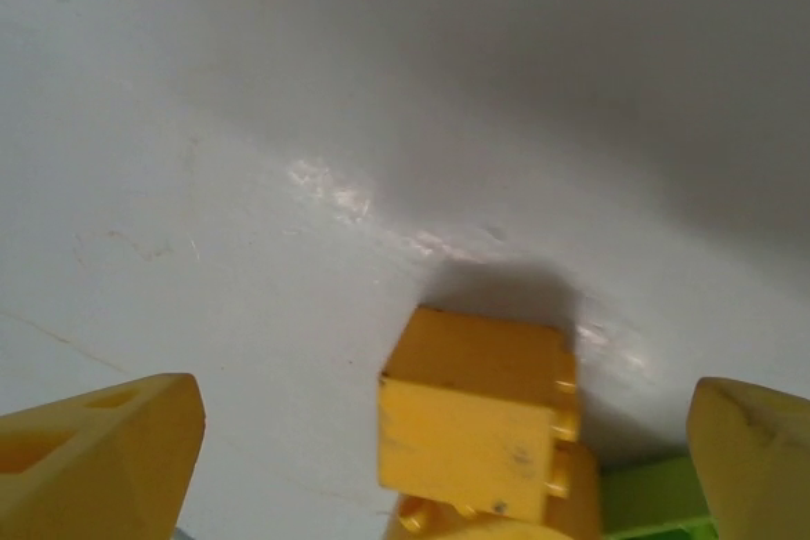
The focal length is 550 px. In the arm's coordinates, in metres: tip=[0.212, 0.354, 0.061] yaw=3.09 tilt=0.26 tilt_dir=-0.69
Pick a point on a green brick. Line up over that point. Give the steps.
Green brick: at (650, 500)
Spot straight below the gripper: (485, 284)
Offset right in the picture ≈ 0.043 m
Offset up in the picture ≈ -0.047 m
Picture right, in the arm's axes = (cos(yaw), sin(yaw)) = (cos(3.09), sin(3.09)) = (-0.999, 0.052)
Picture up, in the arm's axes = (-sin(yaw), cos(yaw)) = (-0.052, -0.999)
Move = offset right × picture right + offset up × picture up = 0.043 × (-0.999, 0.052) + (-0.047) × (-0.052, -0.999) = (-0.041, 0.049) m
New position = tip + move = (0.212, 0.354) + (-0.041, 0.049) = (0.171, 0.403) m
Length of the move = √((-0.041)² + 0.049²) = 0.064 m
Lined up before the move (within 0.02 m)? 0.064 ≥ 0.02, so no
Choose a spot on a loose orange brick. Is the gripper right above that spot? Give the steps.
Loose orange brick: at (477, 408)
Spot straight below the gripper: (485, 284)
Offset right in the picture ≈ 0.003 m
Offset up in the picture ≈ -0.014 m
Picture right, in the arm's axes = (cos(yaw), sin(yaw)) = (cos(3.09), sin(3.09)) = (-0.999, 0.052)
Picture up, in the arm's axes = (-sin(yaw), cos(yaw)) = (-0.052, -0.999)
Move = offset right × picture right + offset up × picture up = 0.003 × (-0.999, 0.052) + (-0.014) × (-0.052, -0.999) = (-0.002, 0.014) m
New position = tip + move = (0.212, 0.354) + (-0.002, 0.014) = (0.210, 0.368) m
Length of the move = √((-0.002)² + 0.014²) = 0.014 m
Lined up (within 0.02 m)? 0.014 < 0.02, so yes
